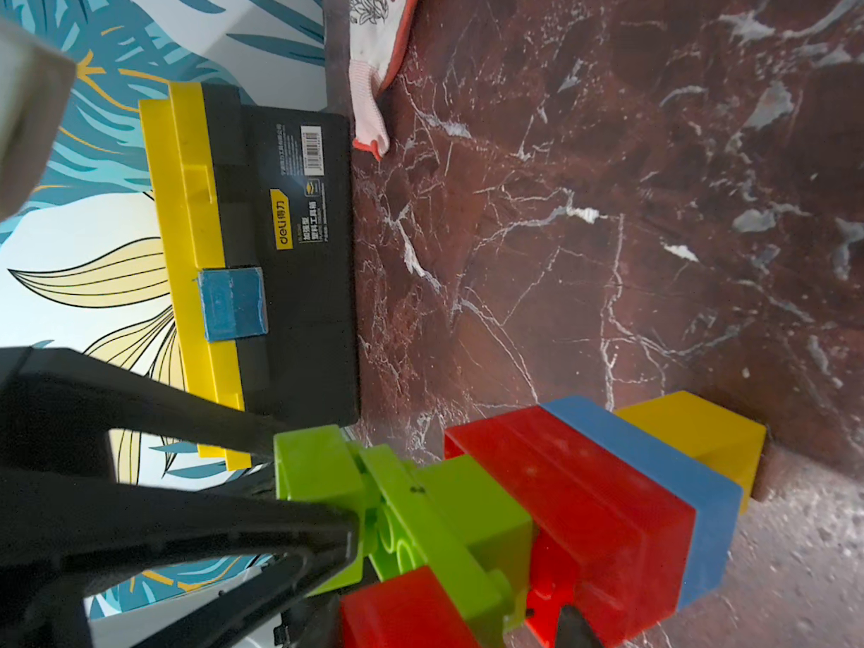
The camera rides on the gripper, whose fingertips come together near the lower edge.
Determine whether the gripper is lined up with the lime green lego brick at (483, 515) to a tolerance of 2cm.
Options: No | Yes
Yes

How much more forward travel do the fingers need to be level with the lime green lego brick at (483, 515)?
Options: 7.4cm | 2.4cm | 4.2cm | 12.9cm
2.4cm

